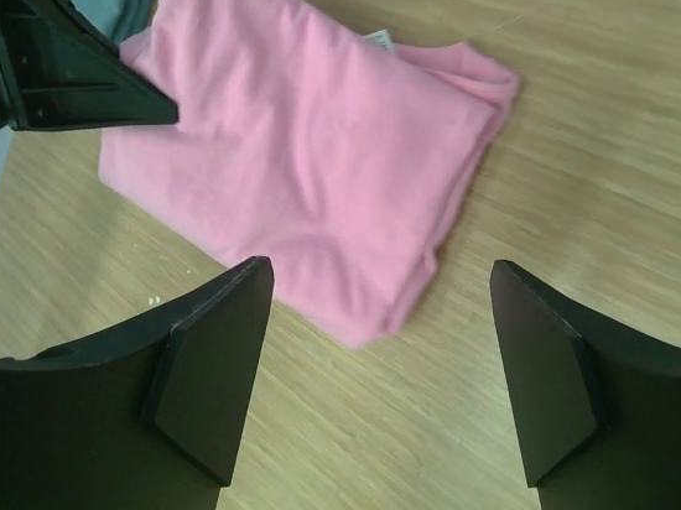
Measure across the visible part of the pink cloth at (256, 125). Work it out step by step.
Real size: about 21.6 cm
Edges: (137, 71), (453, 216)
Size in the image = sqrt((453 - 137)^2 + (216 - 71)^2) = 348 px
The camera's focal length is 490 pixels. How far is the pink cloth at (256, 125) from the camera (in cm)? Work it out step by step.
Depth = focal length * real size / size in the image = 490 * 21.6 / 348 = 30.4 cm
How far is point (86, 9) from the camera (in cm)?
46.2
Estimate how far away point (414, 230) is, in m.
0.31
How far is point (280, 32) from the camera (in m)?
0.30
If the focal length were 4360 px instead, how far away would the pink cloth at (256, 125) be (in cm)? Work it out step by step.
Depth = focal length * real size / size in the image = 4360 * 21.6 / 348 = 270.6 cm
